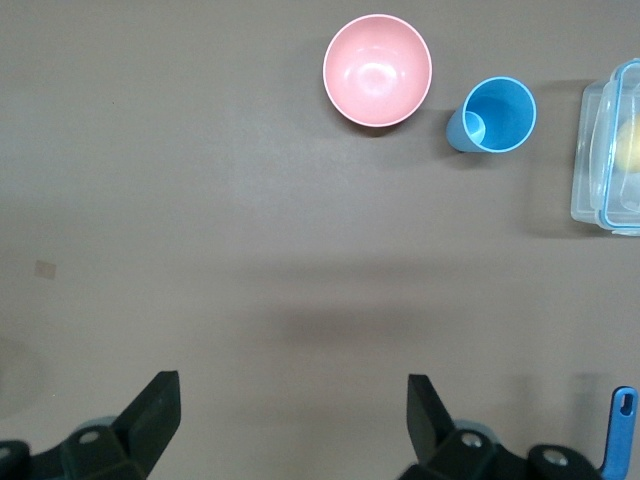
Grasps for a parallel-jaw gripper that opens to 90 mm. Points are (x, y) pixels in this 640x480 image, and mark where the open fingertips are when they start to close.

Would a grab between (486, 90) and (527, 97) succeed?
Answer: No

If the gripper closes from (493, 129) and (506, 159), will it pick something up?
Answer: Yes

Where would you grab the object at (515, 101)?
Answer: [[449, 102], [488, 155]]

